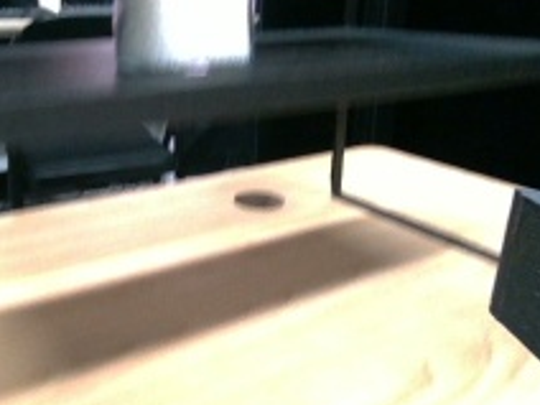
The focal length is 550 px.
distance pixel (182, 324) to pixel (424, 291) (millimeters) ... 171
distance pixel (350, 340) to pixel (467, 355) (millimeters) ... 64
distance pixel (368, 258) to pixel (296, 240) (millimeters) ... 57
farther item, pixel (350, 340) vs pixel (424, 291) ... pixel (424, 291)
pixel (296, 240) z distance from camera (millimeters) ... 466
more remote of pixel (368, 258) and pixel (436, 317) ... pixel (368, 258)
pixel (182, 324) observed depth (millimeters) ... 341
